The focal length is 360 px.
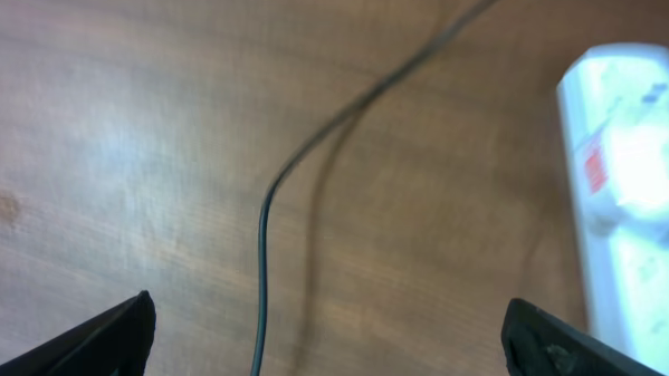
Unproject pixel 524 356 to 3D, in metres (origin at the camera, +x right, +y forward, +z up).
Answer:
(0.045, 0.086, -0.040)

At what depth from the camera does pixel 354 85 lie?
0.24m

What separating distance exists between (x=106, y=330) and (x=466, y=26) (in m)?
0.27

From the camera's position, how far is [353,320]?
19.4 cm

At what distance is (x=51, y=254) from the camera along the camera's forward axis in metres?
0.21

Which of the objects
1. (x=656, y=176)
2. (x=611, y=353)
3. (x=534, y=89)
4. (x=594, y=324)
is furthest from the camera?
(x=534, y=89)

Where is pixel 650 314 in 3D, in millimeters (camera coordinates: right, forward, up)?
(145, 168, -58)

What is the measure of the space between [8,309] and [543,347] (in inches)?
10.14

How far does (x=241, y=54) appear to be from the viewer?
0.25m

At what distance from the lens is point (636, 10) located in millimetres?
254

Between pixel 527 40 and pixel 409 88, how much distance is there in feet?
0.30

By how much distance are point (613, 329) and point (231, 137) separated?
0.750ft

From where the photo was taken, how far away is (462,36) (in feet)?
0.82

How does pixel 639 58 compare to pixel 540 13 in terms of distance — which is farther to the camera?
pixel 540 13

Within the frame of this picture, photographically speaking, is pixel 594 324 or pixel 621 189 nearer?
pixel 621 189

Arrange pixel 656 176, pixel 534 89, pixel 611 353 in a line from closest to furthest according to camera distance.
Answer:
pixel 611 353 < pixel 656 176 < pixel 534 89

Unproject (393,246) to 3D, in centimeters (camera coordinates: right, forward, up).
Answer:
(3.3, 20.6, -3.3)

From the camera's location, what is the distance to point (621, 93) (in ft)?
0.67

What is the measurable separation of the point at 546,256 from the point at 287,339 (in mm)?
150

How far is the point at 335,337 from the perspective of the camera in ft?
0.63

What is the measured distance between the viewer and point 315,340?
0.629ft

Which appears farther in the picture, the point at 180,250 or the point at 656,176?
the point at 180,250

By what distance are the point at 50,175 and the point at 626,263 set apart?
323 mm
